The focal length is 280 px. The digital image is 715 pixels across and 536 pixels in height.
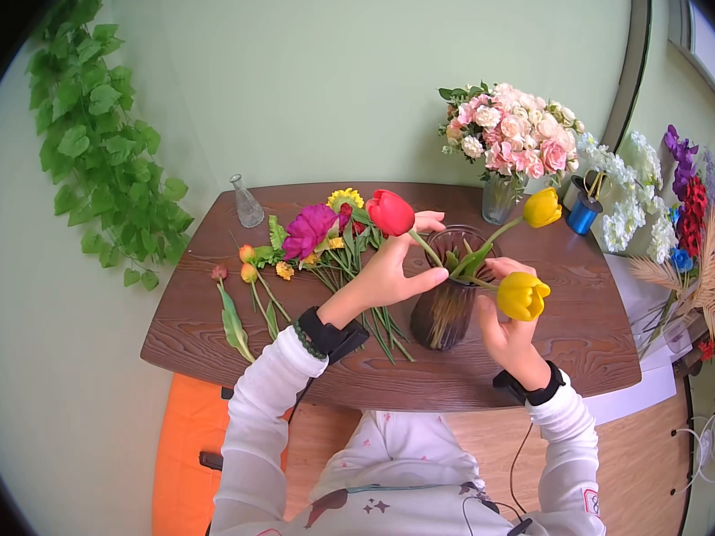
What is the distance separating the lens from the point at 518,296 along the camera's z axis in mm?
178

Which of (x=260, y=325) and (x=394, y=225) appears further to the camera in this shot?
(x=260, y=325)

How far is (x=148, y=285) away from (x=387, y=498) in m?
0.834

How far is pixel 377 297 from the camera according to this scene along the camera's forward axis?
0.953ft

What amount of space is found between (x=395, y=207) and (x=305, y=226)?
30.4 centimetres

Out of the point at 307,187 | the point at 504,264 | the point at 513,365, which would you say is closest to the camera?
the point at 504,264

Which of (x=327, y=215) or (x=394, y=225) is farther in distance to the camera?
(x=327, y=215)

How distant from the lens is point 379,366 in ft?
1.463

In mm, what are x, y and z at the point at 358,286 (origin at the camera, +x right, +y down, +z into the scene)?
(1, 21, 309)

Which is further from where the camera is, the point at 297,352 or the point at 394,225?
the point at 297,352

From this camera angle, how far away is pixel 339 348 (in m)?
0.345

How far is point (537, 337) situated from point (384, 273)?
36.9 cm

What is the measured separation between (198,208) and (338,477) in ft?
3.162

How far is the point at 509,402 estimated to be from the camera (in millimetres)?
384

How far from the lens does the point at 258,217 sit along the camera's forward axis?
2.262 ft

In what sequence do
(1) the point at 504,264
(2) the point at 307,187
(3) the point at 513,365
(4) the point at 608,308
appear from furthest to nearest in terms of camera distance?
(2) the point at 307,187, (4) the point at 608,308, (3) the point at 513,365, (1) the point at 504,264

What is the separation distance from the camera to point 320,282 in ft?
1.827

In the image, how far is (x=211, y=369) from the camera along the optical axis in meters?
0.459

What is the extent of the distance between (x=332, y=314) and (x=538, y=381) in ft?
0.869

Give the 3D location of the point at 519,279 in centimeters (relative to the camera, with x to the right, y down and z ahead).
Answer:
(12.2, 0.7, 18.2)

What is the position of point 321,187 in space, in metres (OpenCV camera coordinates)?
(-0.104, -0.231, 0.764)

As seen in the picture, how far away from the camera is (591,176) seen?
1.863 ft

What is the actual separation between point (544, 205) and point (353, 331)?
0.902 feet
